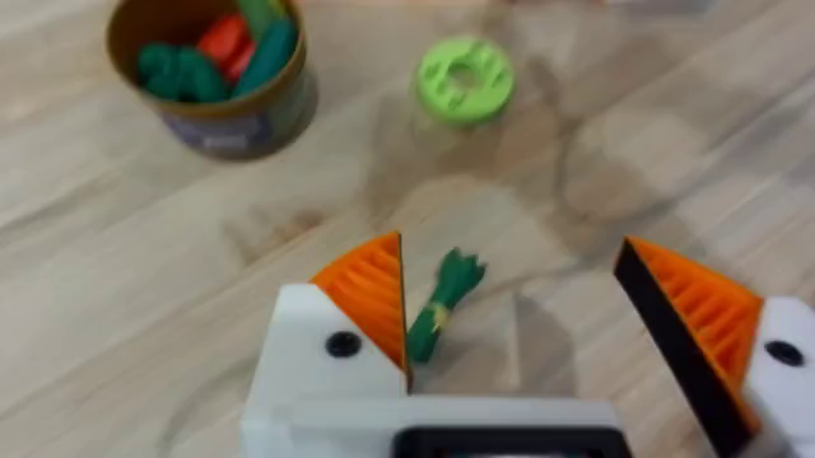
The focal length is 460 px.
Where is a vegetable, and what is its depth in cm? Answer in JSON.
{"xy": [442, 305], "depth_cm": 35.5}
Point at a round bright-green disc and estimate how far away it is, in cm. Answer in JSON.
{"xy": [465, 79], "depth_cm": 44.6}
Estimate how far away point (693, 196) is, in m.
0.423
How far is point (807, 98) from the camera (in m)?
0.469
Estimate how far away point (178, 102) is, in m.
0.340
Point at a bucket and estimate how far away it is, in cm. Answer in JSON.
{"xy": [210, 76], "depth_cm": 34.7}
